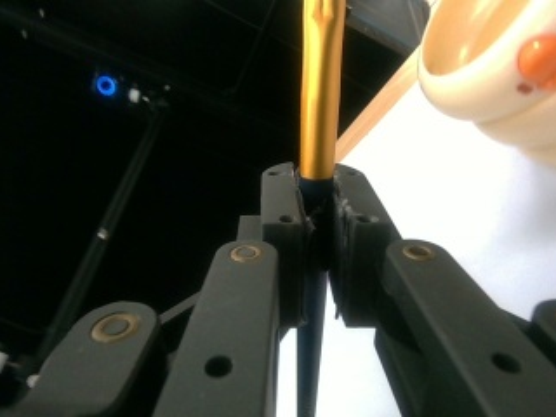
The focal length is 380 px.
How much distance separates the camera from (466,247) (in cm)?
26.1

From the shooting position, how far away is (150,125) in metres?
1.374

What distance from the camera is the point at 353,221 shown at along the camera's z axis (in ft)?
0.265

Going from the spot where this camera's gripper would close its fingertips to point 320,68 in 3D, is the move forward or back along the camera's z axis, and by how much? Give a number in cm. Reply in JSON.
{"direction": "back", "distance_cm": 2.1}

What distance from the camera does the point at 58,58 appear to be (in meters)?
1.289

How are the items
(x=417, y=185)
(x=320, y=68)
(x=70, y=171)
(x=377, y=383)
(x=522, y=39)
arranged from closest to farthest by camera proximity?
(x=320, y=68), (x=522, y=39), (x=377, y=383), (x=417, y=185), (x=70, y=171)

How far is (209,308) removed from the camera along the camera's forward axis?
0.199 feet

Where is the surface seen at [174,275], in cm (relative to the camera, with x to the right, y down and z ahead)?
(-33.9, 21.9, 124.2)

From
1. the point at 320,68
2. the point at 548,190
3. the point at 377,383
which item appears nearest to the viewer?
the point at 320,68

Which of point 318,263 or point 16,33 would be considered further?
point 16,33

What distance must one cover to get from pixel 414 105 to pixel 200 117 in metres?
1.178

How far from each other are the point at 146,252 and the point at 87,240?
181 mm

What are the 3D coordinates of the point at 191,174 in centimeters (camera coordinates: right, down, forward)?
(-32.0, -12.6, 141.3)

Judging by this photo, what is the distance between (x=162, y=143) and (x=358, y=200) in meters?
1.412

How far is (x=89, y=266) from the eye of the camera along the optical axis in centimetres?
109.9

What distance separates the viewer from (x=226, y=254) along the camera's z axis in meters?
0.075

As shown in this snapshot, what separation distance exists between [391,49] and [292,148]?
1.792 feet

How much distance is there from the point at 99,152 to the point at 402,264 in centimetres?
137.7

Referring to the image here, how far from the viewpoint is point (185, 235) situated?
1311 millimetres

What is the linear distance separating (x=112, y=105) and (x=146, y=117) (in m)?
0.123

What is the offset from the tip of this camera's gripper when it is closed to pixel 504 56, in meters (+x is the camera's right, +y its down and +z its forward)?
(0.078, -0.066, 0.033)

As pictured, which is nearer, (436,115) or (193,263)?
(436,115)

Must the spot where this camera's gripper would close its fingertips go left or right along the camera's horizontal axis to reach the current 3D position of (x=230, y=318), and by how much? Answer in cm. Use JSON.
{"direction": "left", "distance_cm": 1.8}

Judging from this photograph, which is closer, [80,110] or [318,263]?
[318,263]

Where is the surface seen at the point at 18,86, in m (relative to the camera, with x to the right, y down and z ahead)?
(-0.836, -0.395, 1.217)

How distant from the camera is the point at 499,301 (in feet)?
0.726

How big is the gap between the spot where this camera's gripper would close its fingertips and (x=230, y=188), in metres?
1.369
